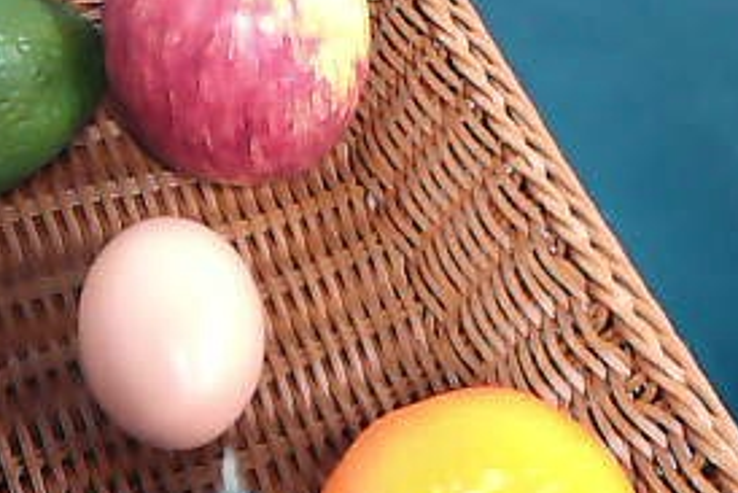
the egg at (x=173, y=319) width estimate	1.7 in.
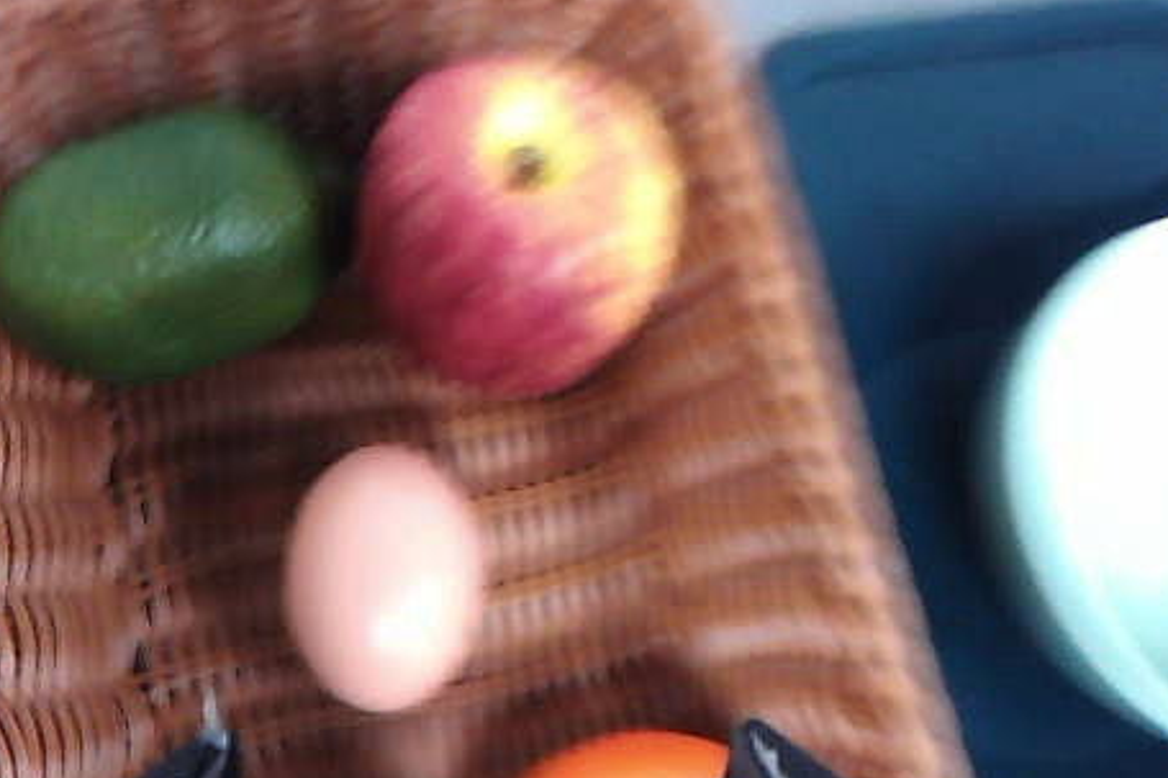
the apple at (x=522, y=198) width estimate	2.7 in.
